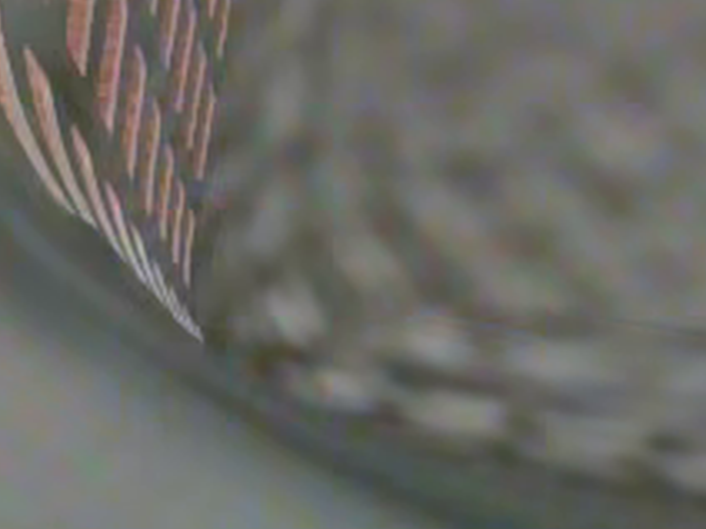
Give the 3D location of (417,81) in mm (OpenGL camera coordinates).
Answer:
(17, 52, -319)

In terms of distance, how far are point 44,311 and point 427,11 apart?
294mm

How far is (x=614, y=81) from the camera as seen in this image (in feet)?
1.074

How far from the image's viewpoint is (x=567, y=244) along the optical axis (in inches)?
12.33

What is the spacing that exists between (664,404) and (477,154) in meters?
0.082

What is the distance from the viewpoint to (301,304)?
0.298 meters

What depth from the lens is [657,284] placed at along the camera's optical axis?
1.029ft

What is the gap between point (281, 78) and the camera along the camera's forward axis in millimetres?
314

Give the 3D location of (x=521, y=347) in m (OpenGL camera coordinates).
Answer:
(0.043, -0.022, -0.304)

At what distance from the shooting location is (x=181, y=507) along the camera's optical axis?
0.041 metres

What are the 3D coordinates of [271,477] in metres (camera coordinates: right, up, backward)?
(-0.003, -0.008, -0.042)

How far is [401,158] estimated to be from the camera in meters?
0.313

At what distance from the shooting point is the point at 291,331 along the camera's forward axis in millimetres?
296

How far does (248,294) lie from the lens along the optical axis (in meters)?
0.297
